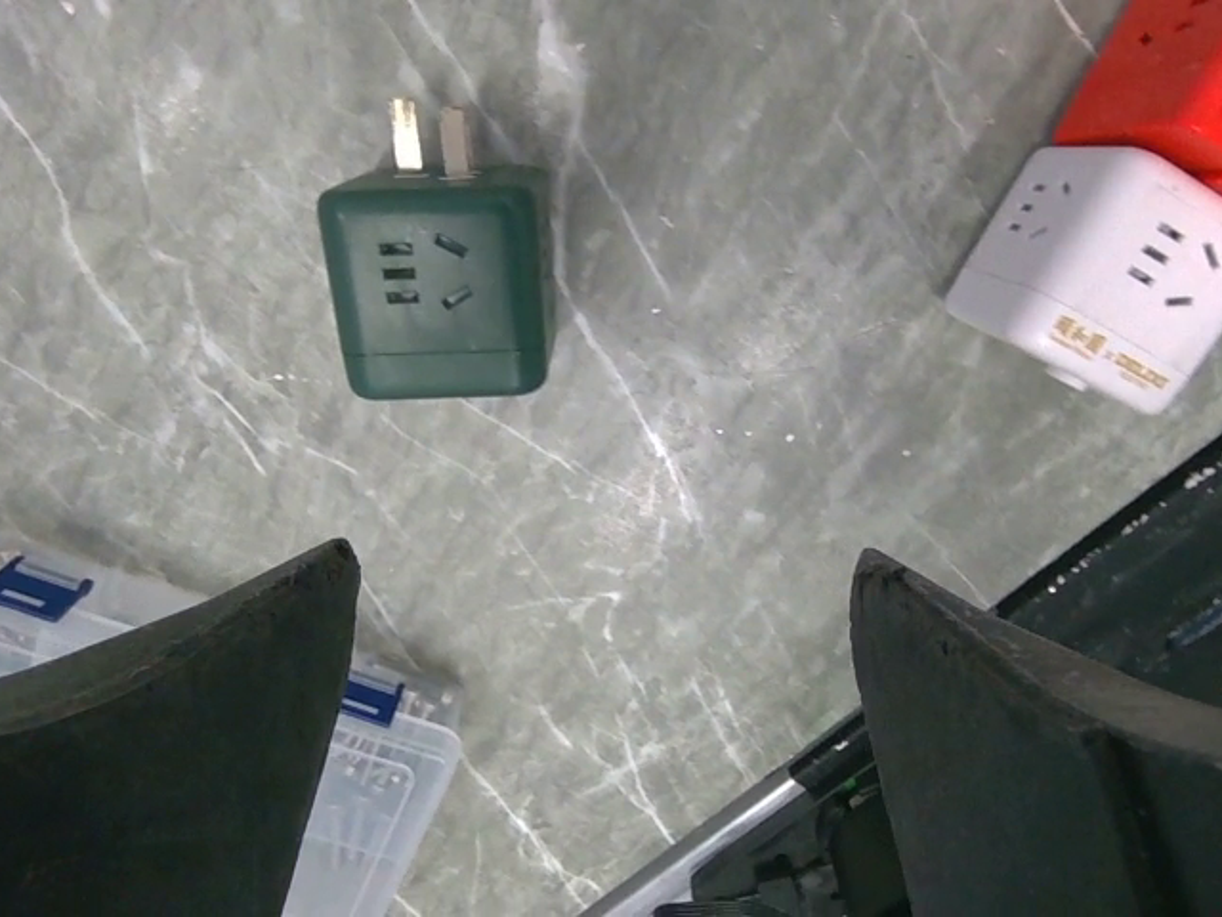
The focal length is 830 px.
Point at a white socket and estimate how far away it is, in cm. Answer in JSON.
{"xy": [1119, 262], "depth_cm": 21.7}
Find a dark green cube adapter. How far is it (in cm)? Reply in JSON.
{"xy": [434, 237], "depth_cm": 21.2}
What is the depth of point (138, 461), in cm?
29.9
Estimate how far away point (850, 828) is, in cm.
35.0
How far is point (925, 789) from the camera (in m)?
0.109
